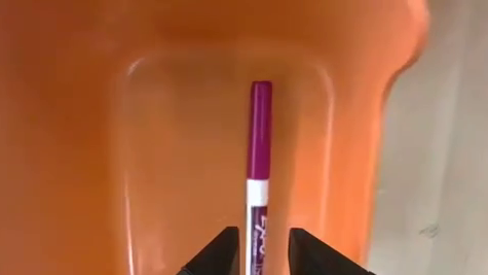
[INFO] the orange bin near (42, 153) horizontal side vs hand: left
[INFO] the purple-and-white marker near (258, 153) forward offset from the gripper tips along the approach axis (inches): 2
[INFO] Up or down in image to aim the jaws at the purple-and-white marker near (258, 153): up
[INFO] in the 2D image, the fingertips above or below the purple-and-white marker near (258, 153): below
